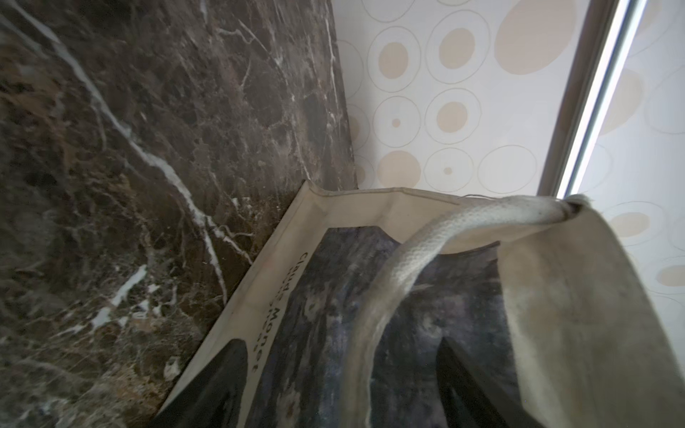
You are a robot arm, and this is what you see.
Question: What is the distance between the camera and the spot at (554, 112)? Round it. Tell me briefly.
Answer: Somewhere near 17 inches.

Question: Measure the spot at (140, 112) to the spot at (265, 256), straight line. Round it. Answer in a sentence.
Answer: That's roughly 7 inches.

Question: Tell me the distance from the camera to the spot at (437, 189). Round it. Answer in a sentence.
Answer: It's about 23 inches away.

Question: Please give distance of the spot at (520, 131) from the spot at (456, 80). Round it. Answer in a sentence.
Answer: I get 6 inches.

